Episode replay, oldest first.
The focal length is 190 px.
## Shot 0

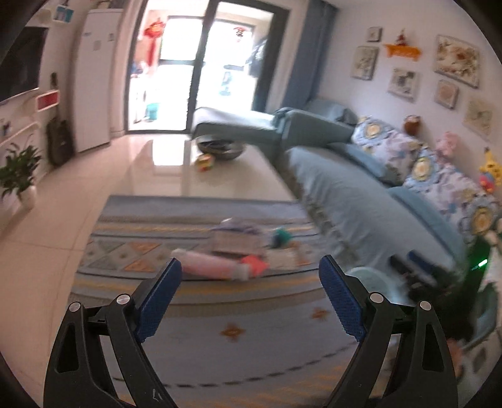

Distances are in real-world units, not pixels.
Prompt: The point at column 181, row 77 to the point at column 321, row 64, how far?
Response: 2.514 m.

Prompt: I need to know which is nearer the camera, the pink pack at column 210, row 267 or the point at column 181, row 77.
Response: The pink pack at column 210, row 267.

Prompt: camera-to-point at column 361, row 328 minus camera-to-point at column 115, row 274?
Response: -0.273 m.

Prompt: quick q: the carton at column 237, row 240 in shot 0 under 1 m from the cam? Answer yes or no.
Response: Yes.

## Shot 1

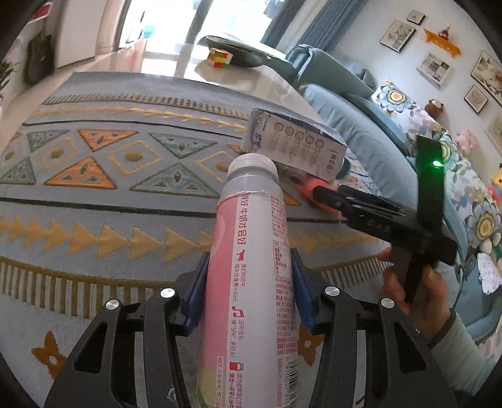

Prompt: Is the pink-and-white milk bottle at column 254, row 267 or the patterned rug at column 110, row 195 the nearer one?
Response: The pink-and-white milk bottle.

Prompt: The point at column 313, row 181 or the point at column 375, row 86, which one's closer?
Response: The point at column 313, row 181.

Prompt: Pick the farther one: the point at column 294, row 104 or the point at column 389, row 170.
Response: The point at column 389, row 170.

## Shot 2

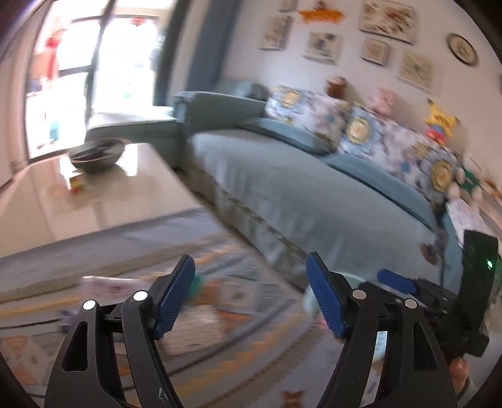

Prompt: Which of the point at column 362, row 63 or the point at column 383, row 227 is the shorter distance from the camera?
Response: The point at column 383, row 227.

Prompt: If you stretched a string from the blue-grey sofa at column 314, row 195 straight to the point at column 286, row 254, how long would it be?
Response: 0.262 m.

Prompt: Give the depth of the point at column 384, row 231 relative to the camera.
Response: 0.522 m.

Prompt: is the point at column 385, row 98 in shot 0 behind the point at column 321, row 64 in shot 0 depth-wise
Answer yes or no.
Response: No.

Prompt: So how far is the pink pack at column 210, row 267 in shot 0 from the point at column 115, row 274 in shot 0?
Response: 0.227 m.

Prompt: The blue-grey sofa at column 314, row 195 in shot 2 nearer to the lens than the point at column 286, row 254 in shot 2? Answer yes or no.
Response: Yes.

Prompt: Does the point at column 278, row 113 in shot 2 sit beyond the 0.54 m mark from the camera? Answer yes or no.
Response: Yes.

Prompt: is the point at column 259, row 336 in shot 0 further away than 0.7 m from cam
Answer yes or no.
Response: No.

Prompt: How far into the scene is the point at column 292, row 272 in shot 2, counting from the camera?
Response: 0.740 m.

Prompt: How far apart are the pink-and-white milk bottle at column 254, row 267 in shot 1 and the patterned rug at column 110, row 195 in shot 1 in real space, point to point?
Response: 0.135 m.

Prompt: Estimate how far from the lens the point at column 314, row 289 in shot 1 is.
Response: 0.079 m.

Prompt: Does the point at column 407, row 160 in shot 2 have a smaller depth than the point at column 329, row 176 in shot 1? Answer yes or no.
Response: No.

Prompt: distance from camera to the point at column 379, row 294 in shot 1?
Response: 0.196 m.

